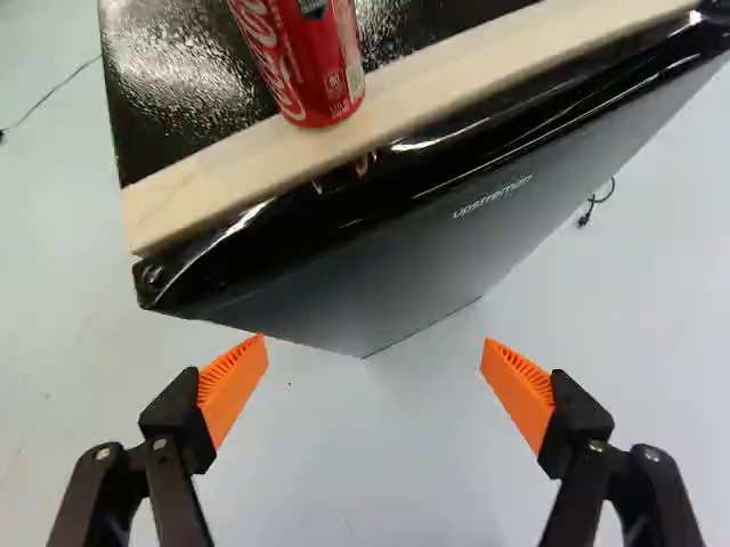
(1) I'd like the distance from the camera to the pale wooden strip seen at x=456, y=96.
A. 168 millimetres
B. 78 millimetres
Solution: A
(2) Can you see whether the surface at x=566, y=261 or the surface at x=298, y=182 is farther from the camera?
A. the surface at x=298, y=182
B. the surface at x=566, y=261
Solution: B
(3) Estimate how far the surface at x=139, y=381 lies from the pale wooden strip seen at x=456, y=96 in the physical scene.
A. 1786 millimetres
B. 1230 millimetres
Solution: B
(4) Which one is less deep in the scene, the surface at x=201, y=246 or the surface at x=92, y=308?
A. the surface at x=92, y=308
B. the surface at x=201, y=246
Solution: B
(5) closer to camera: the surface at x=139, y=381 or the surface at x=289, y=486?
A. the surface at x=289, y=486
B. the surface at x=139, y=381
Solution: A
(6) Is the surface at x=655, y=305 at less than 400 millimetres from the camera?
A. No
B. Yes
Solution: A
(7) what is distance between the surface at x=298, y=182 and the surface at x=566, y=261
A. 1044 millimetres
B. 1961 millimetres
C. 555 millimetres
Solution: A
